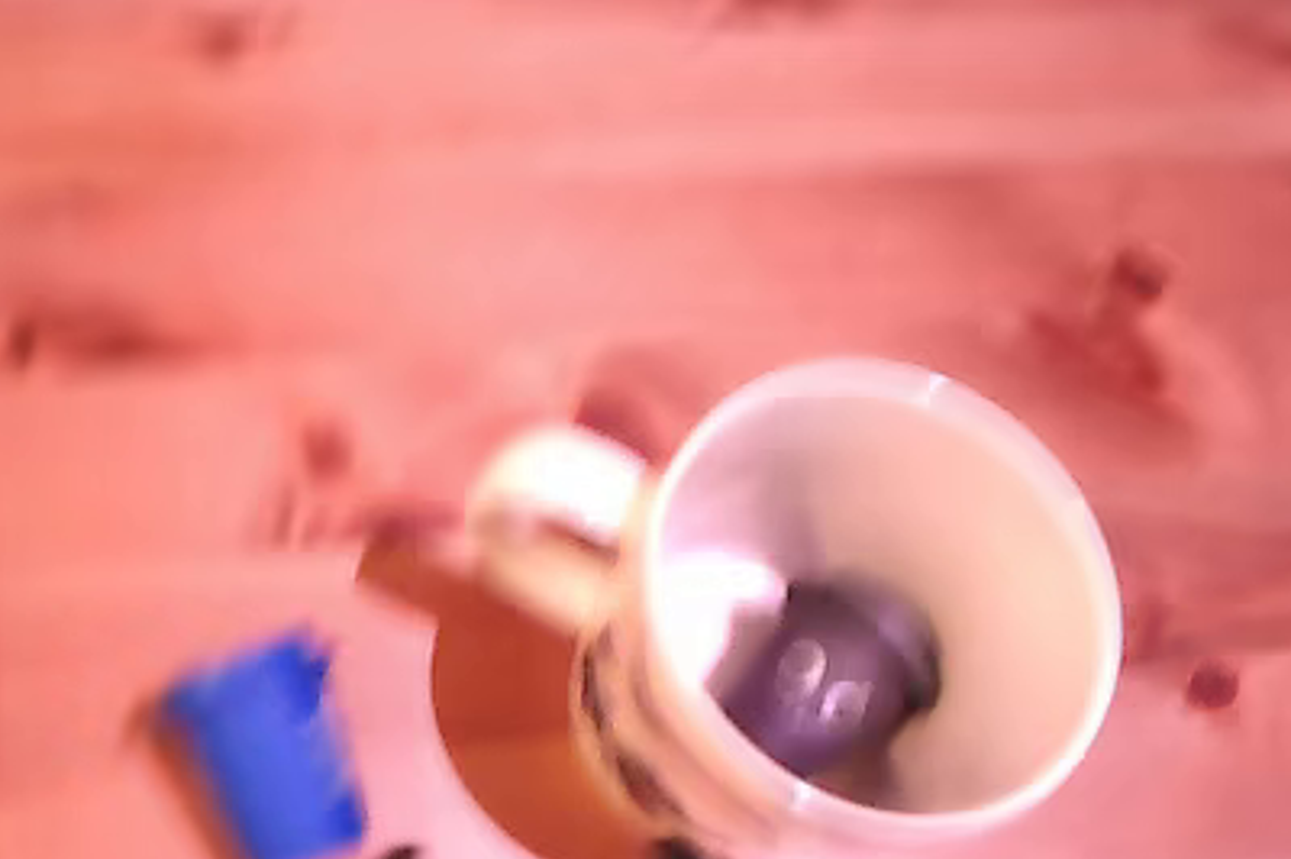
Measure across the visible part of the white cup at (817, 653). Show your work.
Actual span ≈ 7.9 cm
Edge pixels: (749, 384), (863, 835)
Span in the image = √((863 - 749)² + (835 - 384)²) = 465 px
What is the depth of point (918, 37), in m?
0.399
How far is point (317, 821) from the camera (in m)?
0.278
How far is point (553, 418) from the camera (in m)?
0.337
